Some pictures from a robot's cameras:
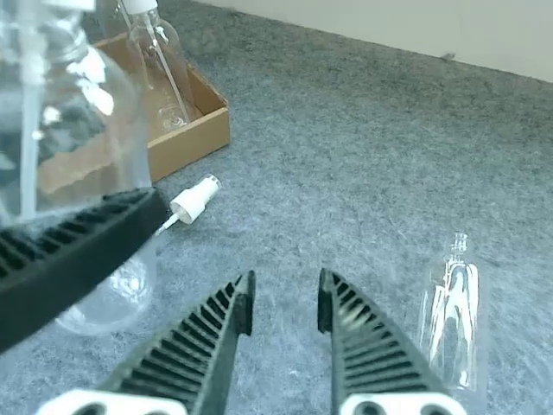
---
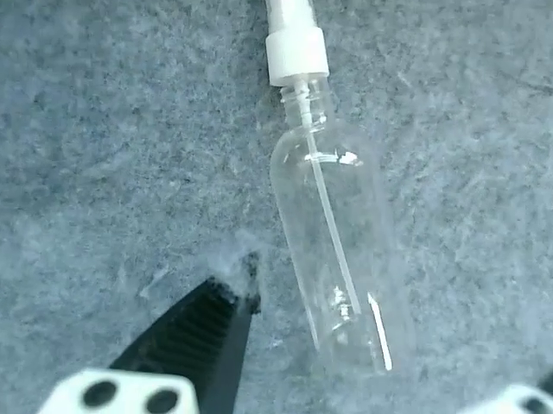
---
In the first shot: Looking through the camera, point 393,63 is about 43 cm away.
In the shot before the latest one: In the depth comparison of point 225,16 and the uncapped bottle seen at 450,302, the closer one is the uncapped bottle seen at 450,302.
